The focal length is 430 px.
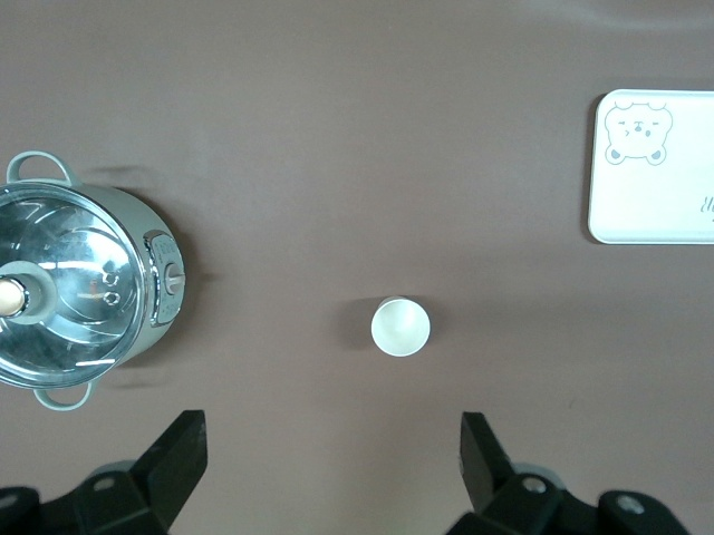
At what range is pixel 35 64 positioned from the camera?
587 millimetres

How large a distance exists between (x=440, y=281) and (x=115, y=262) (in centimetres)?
44.6

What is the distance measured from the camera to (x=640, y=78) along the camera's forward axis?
624mm

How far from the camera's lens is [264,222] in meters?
0.627

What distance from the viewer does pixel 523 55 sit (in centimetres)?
61.3

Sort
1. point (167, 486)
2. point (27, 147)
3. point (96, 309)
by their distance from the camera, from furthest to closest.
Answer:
1. point (27, 147)
2. point (96, 309)
3. point (167, 486)

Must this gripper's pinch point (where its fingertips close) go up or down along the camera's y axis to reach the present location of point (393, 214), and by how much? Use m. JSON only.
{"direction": "up", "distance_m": 0.147}

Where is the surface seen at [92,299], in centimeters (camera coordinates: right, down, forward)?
(-35.1, 3.5, 56.1)

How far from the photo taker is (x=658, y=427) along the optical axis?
0.693 meters

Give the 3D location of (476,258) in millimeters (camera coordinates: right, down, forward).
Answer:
(174, -22, 646)

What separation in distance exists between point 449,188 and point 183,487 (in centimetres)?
56.7

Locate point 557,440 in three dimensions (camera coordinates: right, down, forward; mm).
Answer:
(315, 270, 688)

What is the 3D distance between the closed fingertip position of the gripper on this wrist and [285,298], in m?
0.489

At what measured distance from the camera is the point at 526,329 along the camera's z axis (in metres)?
0.663

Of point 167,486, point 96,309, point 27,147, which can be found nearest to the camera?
point 167,486

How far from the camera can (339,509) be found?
2.255ft

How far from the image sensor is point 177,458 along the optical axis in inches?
5.02

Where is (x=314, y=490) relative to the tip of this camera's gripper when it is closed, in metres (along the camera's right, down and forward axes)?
(-0.063, 0.284, 0.517)

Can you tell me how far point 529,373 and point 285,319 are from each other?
387 millimetres

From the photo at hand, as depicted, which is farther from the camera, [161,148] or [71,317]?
[161,148]

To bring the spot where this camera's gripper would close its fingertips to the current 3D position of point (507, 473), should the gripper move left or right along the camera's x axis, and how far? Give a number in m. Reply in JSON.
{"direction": "right", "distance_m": 0.049}

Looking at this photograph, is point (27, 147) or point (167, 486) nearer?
point (167, 486)

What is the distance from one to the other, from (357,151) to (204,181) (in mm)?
223

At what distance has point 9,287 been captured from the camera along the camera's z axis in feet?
1.436

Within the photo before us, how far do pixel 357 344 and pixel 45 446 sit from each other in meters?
0.503

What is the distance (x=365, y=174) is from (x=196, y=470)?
1.736ft
